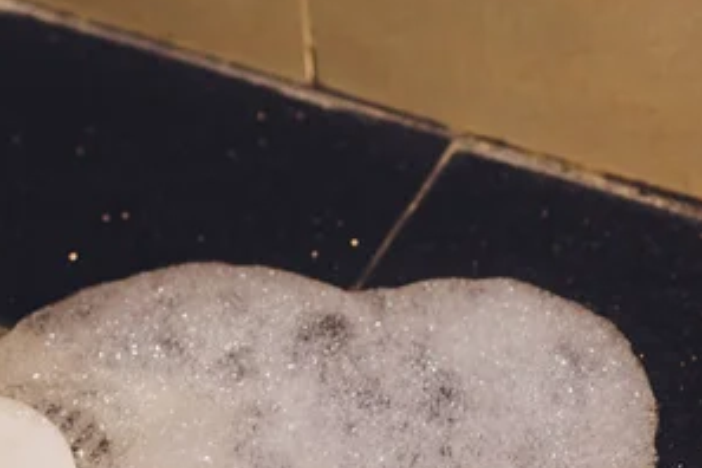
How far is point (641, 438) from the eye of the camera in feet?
2.76

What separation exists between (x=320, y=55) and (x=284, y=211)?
0.14 meters

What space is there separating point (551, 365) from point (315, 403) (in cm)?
16

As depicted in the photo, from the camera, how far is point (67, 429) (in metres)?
0.87

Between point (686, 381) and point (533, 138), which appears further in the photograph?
point (533, 138)

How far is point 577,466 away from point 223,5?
483mm

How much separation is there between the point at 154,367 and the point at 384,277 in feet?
0.56

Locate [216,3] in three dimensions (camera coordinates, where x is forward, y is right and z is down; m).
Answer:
(1.10, -0.11, -0.18)

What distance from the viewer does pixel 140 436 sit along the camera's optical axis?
2.82 ft

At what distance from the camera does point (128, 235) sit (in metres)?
1.00

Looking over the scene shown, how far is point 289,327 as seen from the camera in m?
0.92

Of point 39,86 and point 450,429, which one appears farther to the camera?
point 39,86

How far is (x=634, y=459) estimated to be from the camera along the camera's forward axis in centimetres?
83

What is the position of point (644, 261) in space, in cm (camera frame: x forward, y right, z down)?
(96, 21, 2)

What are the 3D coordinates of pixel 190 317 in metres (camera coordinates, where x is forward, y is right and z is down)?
(0.93, -0.11, 0.06)

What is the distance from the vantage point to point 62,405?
34.7 inches

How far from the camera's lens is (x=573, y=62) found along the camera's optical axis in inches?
38.1

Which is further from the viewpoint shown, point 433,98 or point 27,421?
point 433,98

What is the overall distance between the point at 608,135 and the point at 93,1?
1.49 ft

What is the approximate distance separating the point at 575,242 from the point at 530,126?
102mm

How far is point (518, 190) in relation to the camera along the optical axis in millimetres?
1022
